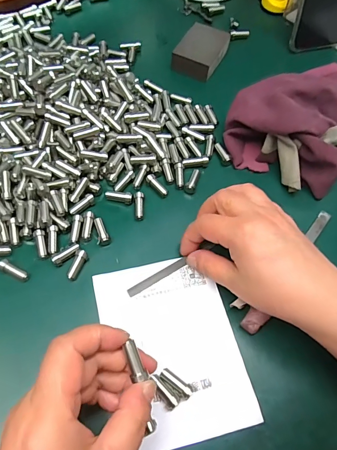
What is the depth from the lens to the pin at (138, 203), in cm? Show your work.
Edges: (139, 190), (139, 220)
Real size across the line of sight: about 2.9 cm
Size in pixels = 220 - 190 = 30 px
Focal length: about 340 px
Distance = focal length * real size / size in pixels = 340 * 2.9 / 30 = 32.9 cm
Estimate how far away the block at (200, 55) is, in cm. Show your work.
Edges: (209, 26), (190, 77)
Real size across the line of sight: about 6.9 cm
Size in pixels = sqrt((209 - 190)^2 + (77 - 26)^2) = 54 px
Distance = focal length * real size / size in pixels = 340 * 6.9 / 54 = 43.4 cm
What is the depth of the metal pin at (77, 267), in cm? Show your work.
Edges: (85, 251), (68, 279)
Real size across the line of sight: about 2.9 cm
Size in pixels = sqrt((85 - 68)^2 + (279 - 251)^2) = 33 px
Distance = focal length * real size / size in pixels = 340 * 2.9 / 33 = 29.9 cm
